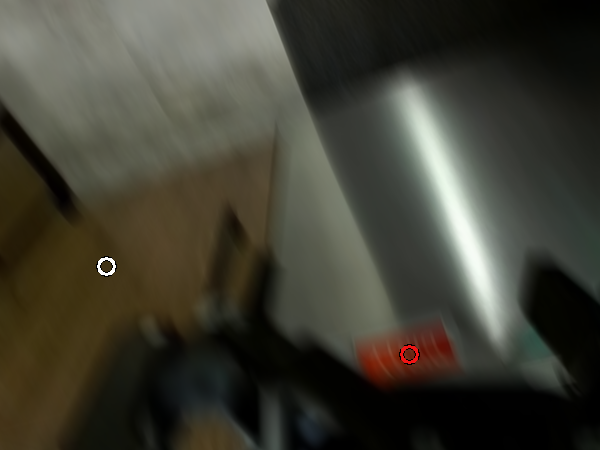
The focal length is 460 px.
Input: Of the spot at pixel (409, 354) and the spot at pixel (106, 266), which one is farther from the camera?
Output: spot at pixel (106, 266)
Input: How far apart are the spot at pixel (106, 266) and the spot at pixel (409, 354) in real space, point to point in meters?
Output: 0.539
